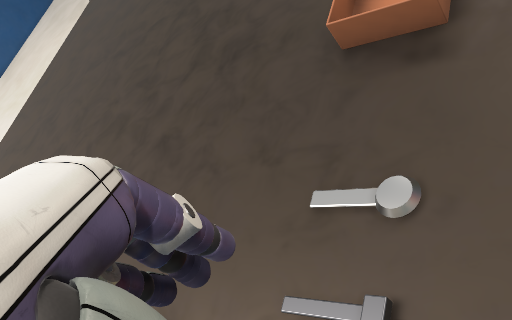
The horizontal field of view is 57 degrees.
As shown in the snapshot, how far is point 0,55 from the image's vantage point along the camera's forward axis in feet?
16.92

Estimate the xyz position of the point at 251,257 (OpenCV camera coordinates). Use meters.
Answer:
(-0.005, 0.103, 0.499)

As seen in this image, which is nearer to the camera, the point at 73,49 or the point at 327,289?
the point at 327,289

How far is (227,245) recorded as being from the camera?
0.20 metres

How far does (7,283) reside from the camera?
0.225ft

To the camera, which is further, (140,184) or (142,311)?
(140,184)

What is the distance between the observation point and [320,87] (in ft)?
1.92

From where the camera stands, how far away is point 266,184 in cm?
54.6

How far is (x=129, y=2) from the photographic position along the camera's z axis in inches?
47.01

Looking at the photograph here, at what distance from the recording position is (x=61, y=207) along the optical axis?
94mm

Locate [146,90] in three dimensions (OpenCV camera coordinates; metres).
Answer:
(-0.199, -0.126, 0.863)

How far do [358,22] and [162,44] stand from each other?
19.35 inches

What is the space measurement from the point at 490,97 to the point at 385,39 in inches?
6.48

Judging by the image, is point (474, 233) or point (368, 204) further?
point (368, 204)

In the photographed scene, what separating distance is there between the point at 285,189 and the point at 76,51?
0.92m

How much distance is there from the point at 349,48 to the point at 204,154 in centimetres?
23.6

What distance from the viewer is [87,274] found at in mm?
96

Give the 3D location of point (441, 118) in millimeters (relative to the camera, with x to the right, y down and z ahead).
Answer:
(178, -40, 455)

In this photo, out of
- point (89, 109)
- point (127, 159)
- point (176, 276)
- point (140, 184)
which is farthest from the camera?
point (89, 109)

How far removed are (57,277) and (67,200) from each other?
1.7 centimetres

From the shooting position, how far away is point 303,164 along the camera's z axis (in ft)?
1.74

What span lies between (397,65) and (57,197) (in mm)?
489

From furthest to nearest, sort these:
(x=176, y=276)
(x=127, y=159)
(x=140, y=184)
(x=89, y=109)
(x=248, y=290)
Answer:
(x=89, y=109) > (x=127, y=159) > (x=248, y=290) > (x=176, y=276) > (x=140, y=184)
